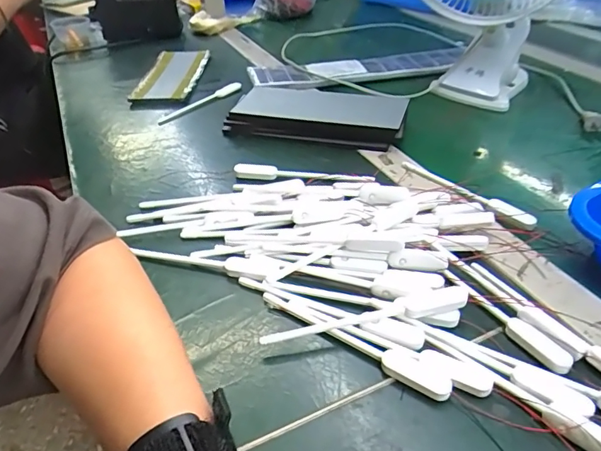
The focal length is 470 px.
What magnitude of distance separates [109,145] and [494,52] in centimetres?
50.2

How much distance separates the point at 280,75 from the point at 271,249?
14.84 inches

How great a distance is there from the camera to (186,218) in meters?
0.432

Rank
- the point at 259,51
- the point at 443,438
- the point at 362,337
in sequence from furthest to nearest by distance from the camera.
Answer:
1. the point at 259,51
2. the point at 362,337
3. the point at 443,438

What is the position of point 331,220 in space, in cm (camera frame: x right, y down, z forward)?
(2.7, -0.4, 40.4)

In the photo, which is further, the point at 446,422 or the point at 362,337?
the point at 362,337

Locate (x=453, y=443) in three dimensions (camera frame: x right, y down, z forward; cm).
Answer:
(8.8, 12.5, 27.1)

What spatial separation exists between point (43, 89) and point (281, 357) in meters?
0.990

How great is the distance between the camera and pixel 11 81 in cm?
102.0

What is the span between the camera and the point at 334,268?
1.230 ft

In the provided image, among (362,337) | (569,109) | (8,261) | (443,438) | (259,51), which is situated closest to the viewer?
(8,261)

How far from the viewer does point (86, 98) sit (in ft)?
2.232

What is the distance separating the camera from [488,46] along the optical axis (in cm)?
63.9

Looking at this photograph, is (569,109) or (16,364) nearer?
(16,364)

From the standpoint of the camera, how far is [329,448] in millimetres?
272

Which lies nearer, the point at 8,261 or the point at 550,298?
the point at 8,261

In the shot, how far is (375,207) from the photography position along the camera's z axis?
16.77 inches

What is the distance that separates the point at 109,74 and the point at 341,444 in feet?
2.338

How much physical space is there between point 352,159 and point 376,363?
0.874ft

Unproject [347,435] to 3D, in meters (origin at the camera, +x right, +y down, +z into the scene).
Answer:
(0.027, 0.123, 0.276)

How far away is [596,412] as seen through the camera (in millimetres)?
274

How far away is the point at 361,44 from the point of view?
86.4 cm
